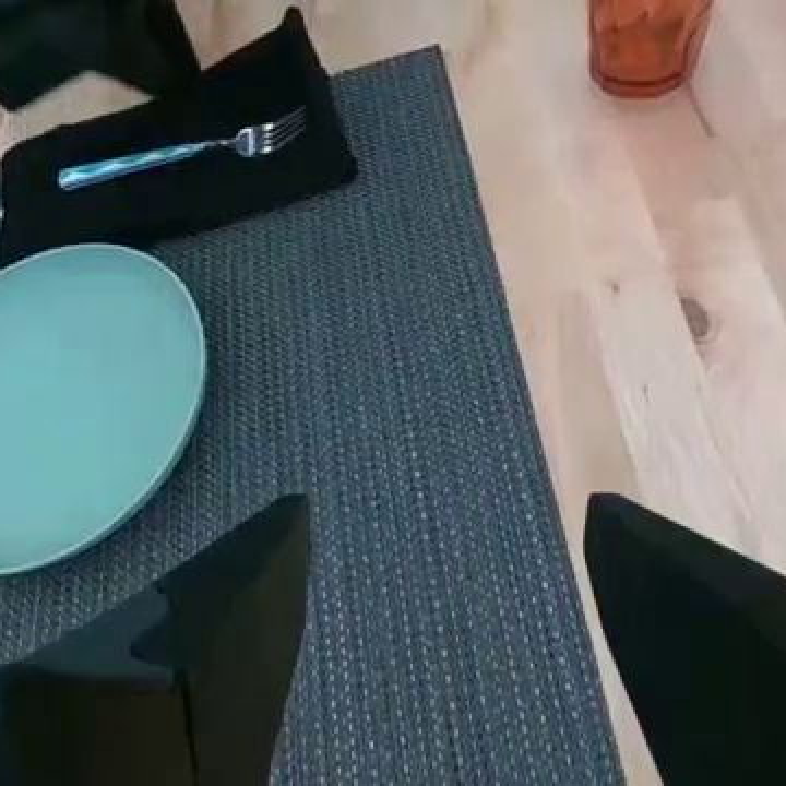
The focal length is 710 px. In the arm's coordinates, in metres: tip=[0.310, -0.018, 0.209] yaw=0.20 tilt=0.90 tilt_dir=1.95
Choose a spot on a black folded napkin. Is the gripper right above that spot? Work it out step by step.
Black folded napkin: pixel (180, 143)
Spot straight below the gripper: (520, 698)
Offset right in the image ≈ -0.189 m
Offset up in the image ≈ 0.346 m
Image right, in the arm's axes = (cos(yaw), sin(yaw)) = (cos(0.20), sin(0.20)) = (0.980, 0.199)
Image up, in the arm's axes = (-sin(yaw), cos(yaw)) = (-0.199, 0.980)
Move = offset right × image right + offset up × image up = -0.189 × (0.980, 0.199) + 0.346 × (-0.199, 0.980) = (-0.254, 0.301) m
New position = tip + move = (0.310, -0.018) + (-0.254, 0.301) = (0.056, 0.283) m
Distance to move = √((-0.254)² + 0.301²) = 0.394 m
Lined up (within 0.02 m)? 0.394 ≥ 0.02, so no
